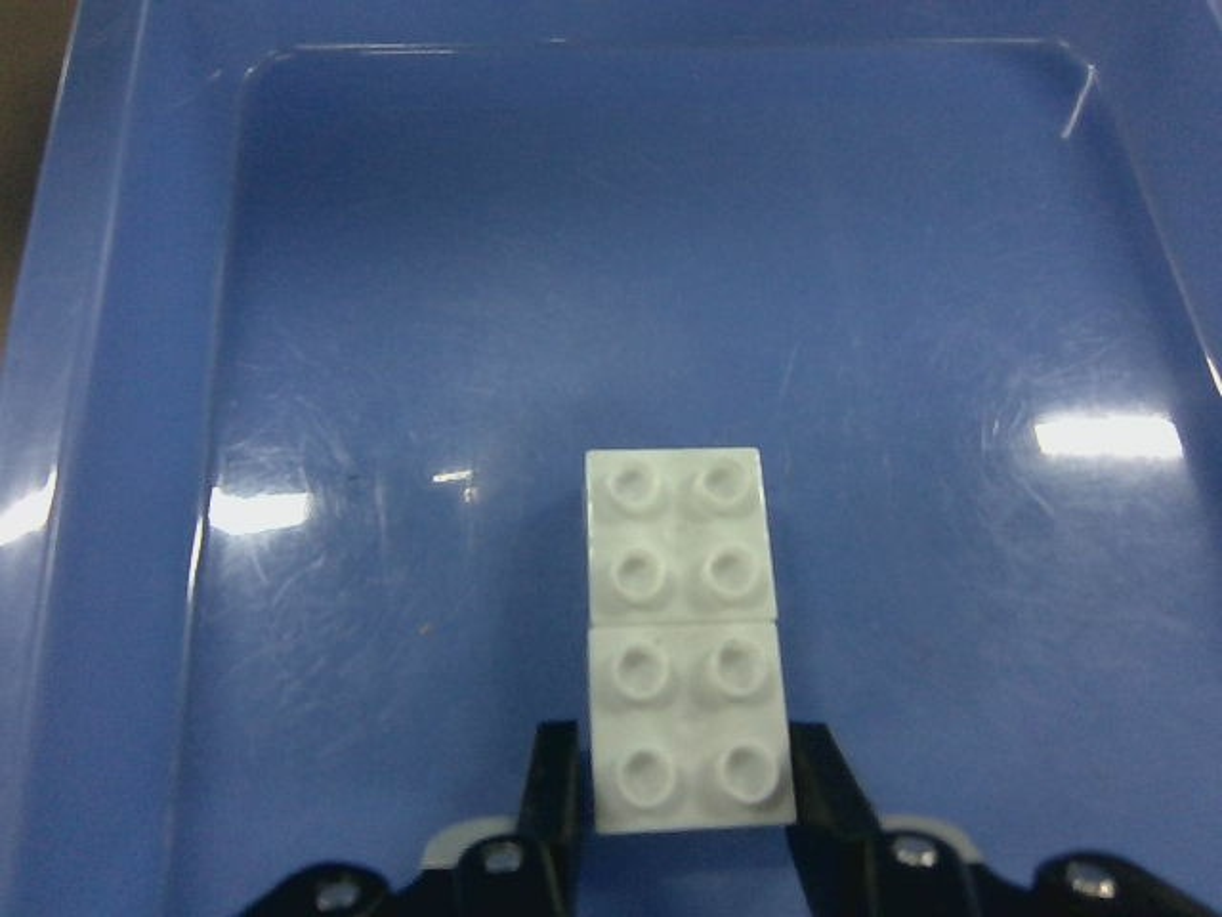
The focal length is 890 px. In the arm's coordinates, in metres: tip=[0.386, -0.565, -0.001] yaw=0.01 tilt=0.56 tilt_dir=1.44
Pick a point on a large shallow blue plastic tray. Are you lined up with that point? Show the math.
Large shallow blue plastic tray: at (375, 258)
Where the gripper would land: (680, 778)
Gap right in the image: about -0.065 m
Gap up in the image: about 0.110 m
Image right, in the arm's axes = (cos(yaw), sin(yaw)) = (cos(0.01), sin(0.01)) = (1.000, 0.010)
Image up, in the arm's axes = (-sin(yaw), cos(yaw)) = (-0.010, 1.000)
Move = gap right * image right + gap up * image up = -0.065 * (1.000, 0.010) + 0.110 * (-0.010, 1.000) = (-0.066, 0.109) m
Goal = tip + move = (0.386, -0.565) + (-0.066, 0.109) = (0.320, -0.456) m
Length of the move = sqrt((-0.066)^2 + 0.109^2) = 0.127 m
Lined up (within 0.02 m)? 0.127 >= 0.02, so no
